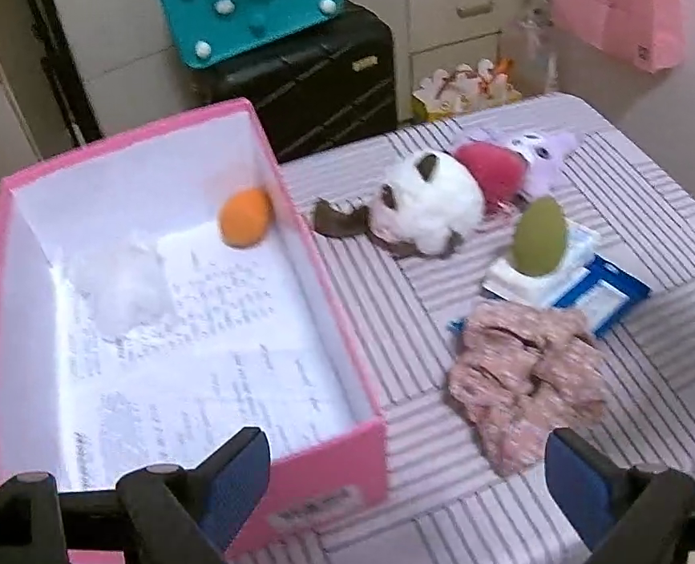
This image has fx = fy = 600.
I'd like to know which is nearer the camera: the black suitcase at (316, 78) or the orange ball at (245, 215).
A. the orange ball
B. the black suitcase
A
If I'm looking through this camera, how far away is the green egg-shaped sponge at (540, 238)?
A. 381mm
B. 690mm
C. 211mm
A
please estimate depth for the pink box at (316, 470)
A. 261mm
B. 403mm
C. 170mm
A
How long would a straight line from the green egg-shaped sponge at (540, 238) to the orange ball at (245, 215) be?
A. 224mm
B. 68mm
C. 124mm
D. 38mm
A
